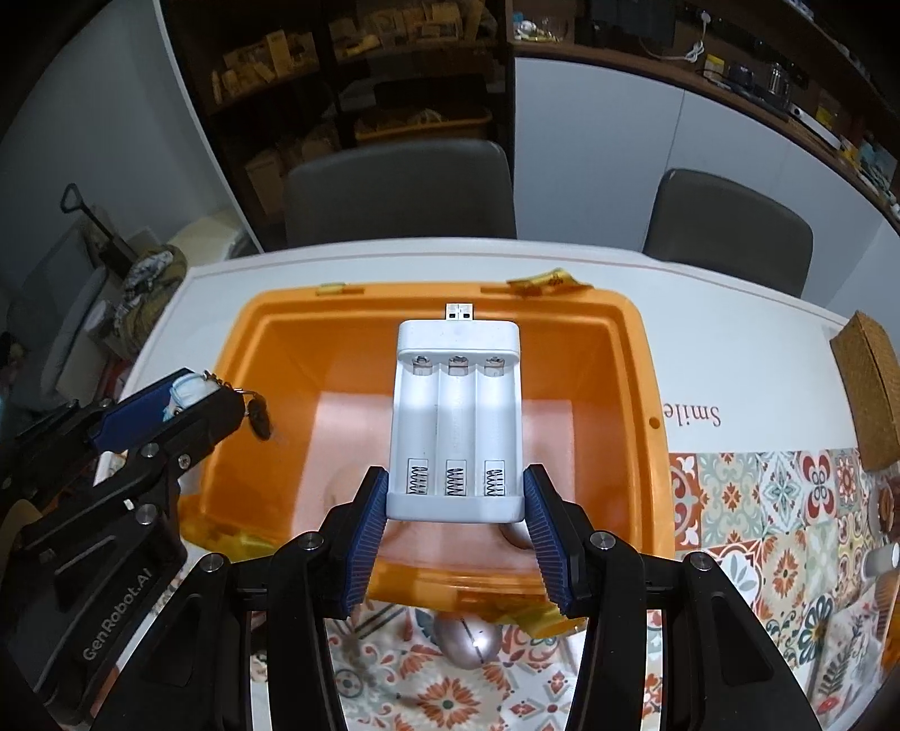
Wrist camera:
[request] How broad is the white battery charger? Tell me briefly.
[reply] Maybe 1.8 in.
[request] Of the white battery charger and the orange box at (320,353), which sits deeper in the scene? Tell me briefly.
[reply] The orange box, by depth.
